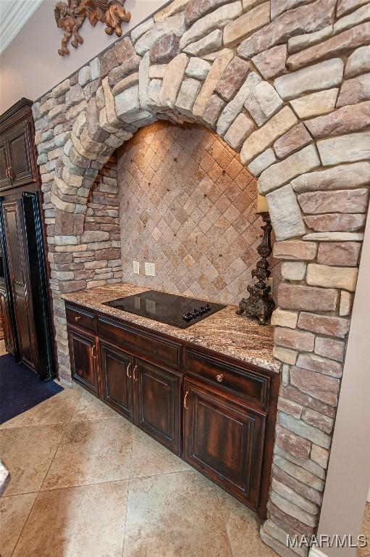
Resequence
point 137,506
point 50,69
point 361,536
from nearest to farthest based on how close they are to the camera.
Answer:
point 361,536 < point 137,506 < point 50,69

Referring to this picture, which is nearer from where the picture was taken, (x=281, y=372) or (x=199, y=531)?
(x=281, y=372)

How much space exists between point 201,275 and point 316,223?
123 centimetres

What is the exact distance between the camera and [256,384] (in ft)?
3.95

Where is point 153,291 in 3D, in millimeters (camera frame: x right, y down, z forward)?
(-303, 130, 2395)

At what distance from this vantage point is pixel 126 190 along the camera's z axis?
2.57m

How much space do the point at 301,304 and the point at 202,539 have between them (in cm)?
138

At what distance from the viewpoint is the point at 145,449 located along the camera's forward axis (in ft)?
6.13

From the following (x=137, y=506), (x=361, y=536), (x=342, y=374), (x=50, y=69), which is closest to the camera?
(x=342, y=374)

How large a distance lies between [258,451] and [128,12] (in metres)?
2.46

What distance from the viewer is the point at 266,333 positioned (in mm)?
1438

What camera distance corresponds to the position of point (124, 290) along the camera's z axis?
8.11ft

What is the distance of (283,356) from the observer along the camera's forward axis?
43.3 inches

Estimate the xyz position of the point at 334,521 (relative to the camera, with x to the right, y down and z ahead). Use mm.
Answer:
(659, 1065, 1083)

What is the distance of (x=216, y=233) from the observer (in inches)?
77.7

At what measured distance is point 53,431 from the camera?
2029 mm

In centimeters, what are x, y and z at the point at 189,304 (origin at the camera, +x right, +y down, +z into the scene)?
(4, 21, 201)

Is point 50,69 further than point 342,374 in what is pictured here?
Yes

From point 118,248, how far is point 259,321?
1788 mm

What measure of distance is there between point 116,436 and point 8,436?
878 mm

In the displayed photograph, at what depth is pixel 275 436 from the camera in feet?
3.90

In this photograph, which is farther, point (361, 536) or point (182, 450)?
point (182, 450)

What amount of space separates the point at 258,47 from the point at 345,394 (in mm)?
1421
